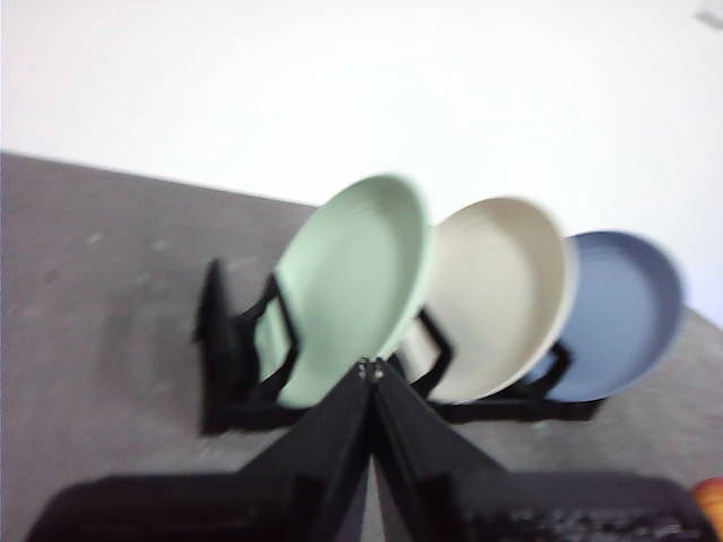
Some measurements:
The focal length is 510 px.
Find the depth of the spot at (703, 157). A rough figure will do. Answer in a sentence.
I'd estimate 111 centimeters.
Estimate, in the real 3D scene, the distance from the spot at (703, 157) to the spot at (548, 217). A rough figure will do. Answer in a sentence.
That's roughly 88 centimeters.
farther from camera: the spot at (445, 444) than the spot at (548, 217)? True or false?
false
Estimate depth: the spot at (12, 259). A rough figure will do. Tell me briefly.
Roughly 46 centimeters.
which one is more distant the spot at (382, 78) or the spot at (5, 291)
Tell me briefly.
The spot at (382, 78), I'd say.
